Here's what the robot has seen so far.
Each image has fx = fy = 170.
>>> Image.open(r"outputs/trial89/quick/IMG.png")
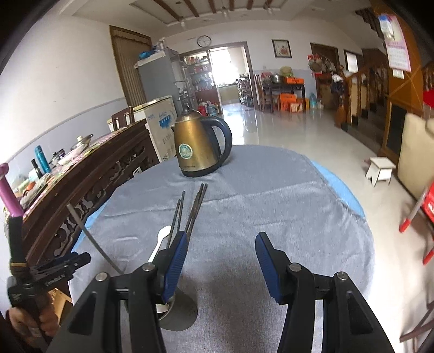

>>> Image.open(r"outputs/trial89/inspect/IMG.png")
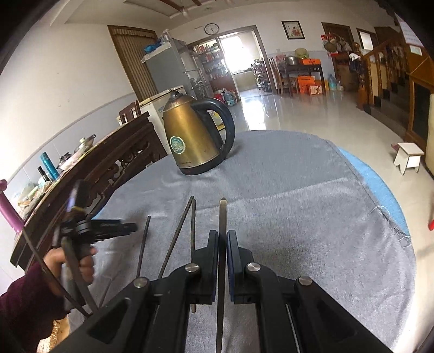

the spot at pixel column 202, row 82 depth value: 295.8 centimetres
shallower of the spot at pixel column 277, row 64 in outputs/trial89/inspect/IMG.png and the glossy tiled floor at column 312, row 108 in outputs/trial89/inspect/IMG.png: the glossy tiled floor at column 312, row 108 in outputs/trial89/inspect/IMG.png
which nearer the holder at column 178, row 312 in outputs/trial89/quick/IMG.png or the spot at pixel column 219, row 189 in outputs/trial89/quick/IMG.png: the holder at column 178, row 312 in outputs/trial89/quick/IMG.png
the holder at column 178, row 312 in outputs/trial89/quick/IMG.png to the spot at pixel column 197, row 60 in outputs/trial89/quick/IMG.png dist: 496.0 centimetres
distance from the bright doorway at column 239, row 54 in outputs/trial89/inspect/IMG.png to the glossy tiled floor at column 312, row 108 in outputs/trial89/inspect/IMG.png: 272.6 centimetres
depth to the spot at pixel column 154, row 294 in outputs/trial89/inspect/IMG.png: 6.2 centimetres
